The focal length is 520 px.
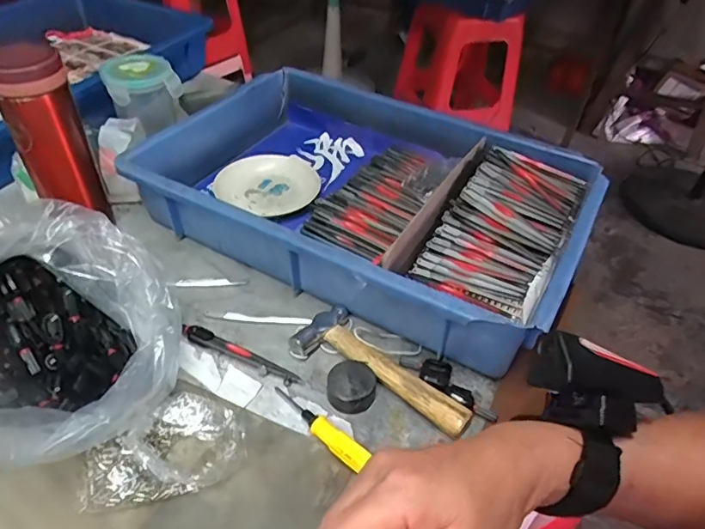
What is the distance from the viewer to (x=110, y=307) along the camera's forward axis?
1.363 ft

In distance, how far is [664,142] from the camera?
83.40 inches

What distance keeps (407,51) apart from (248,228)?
1735 millimetres

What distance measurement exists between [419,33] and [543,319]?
1.689m

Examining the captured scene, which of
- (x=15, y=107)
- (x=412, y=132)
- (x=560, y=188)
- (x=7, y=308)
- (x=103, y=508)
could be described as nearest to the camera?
(x=103, y=508)

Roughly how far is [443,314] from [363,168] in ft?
0.888

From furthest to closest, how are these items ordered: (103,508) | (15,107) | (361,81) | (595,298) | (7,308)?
(361,81) > (595,298) > (15,107) > (7,308) > (103,508)

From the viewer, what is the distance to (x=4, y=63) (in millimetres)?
424

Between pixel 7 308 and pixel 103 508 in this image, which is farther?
pixel 7 308

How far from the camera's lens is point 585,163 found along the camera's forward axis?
0.559 metres

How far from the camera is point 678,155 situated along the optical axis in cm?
209.8

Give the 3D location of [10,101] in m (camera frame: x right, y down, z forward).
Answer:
(-0.287, -0.137, 0.437)

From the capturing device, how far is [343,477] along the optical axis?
1.214ft

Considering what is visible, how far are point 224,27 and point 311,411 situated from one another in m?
2.128

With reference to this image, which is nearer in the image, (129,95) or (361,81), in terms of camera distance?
(129,95)

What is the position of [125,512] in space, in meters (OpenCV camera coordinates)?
(-0.151, 0.164, 0.345)

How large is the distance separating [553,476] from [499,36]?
1840 millimetres

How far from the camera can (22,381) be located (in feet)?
1.215

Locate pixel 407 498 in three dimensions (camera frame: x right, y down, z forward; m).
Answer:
(0.024, 0.101, 0.225)

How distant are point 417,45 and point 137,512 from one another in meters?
1.873

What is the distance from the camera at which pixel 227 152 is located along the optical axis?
655 mm

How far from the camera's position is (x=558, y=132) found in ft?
7.738
